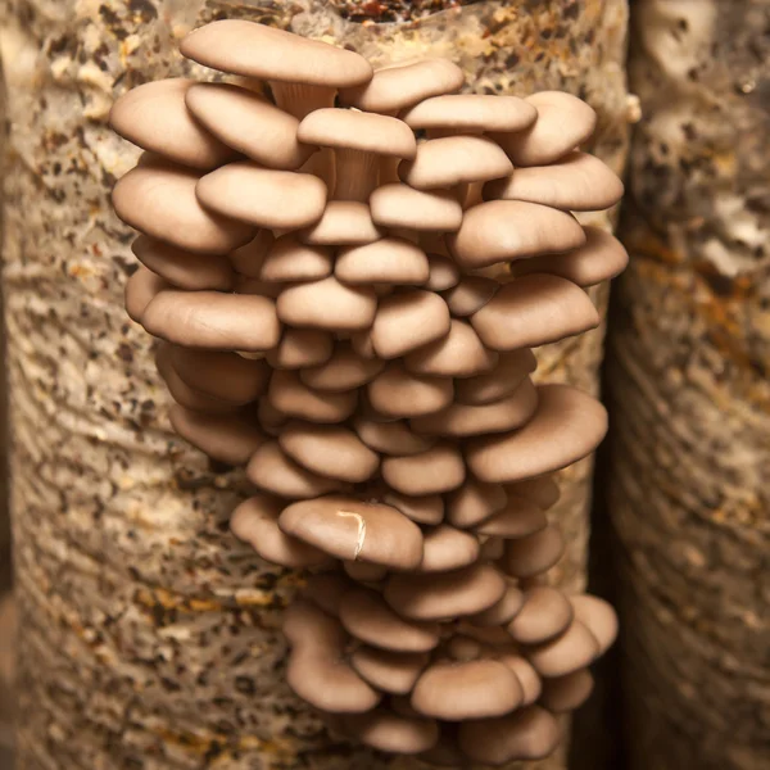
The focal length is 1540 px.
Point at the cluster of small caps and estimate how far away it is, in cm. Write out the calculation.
Location: (384, 365)
Edges: (281, 31), (492, 760)
Size in pixels = √((492 − 281)² + (760 − 31)²) = 759 px
Actual size ≈ 30.2 cm
Distance = focal length × actual size ÷ size in pixels = 1540 × 30.2 ÷ 759 = 61.3 cm
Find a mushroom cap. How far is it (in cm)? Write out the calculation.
Location: (272, 55)
Edges: (182, 40), (370, 73)
Size in pixels = √((370 − 182)² + (73 − 40)²) = 191 px
Actual size ≈ 7.0 cm
Distance = focal length × actual size ÷ size in pixels = 1540 × 7.0 ÷ 191 = 56.4 cm
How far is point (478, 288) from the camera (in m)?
0.61
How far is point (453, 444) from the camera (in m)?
0.65
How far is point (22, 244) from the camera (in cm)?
78.2
